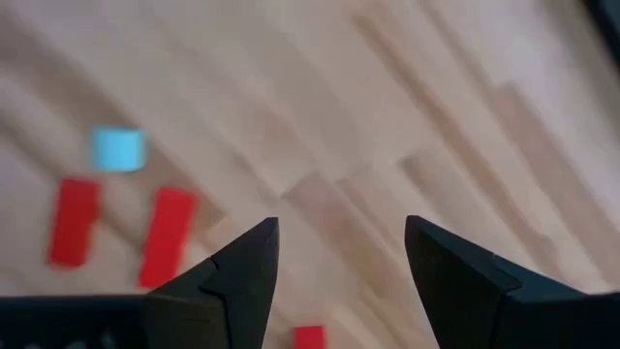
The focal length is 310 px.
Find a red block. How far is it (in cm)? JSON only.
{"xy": [175, 202], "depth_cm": 26.2}
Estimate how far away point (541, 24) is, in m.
0.246
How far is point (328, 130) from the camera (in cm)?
25.7
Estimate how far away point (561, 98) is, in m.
0.261
